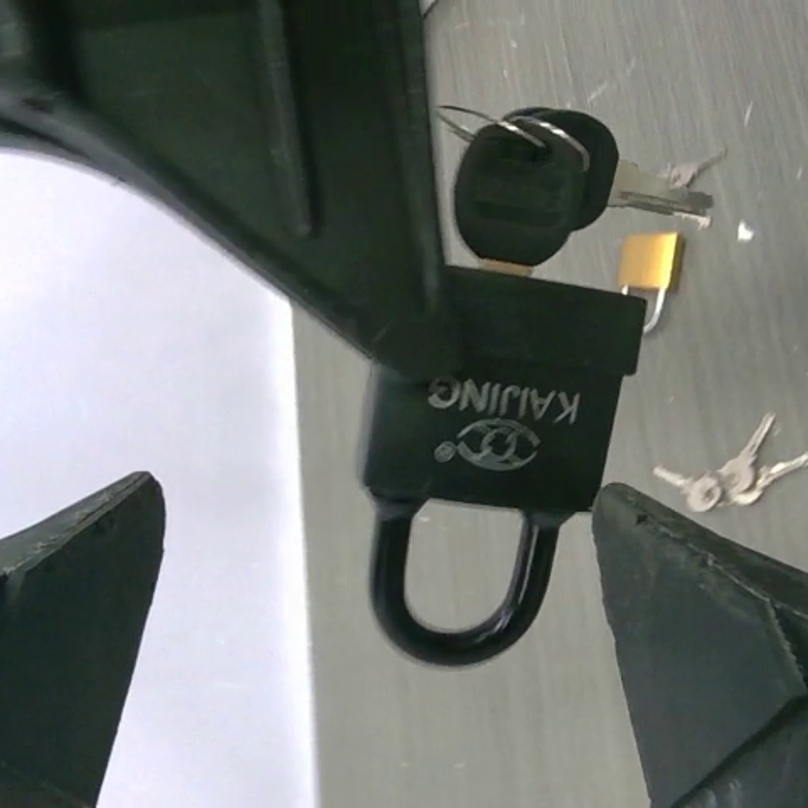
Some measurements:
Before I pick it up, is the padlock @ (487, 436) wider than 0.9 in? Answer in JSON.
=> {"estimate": true}
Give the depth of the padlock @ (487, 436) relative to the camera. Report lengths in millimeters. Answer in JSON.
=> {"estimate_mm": 144}
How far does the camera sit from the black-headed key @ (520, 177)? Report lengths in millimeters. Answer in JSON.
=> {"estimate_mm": 131}
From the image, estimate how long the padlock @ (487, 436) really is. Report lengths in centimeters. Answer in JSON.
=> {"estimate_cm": 8.0}
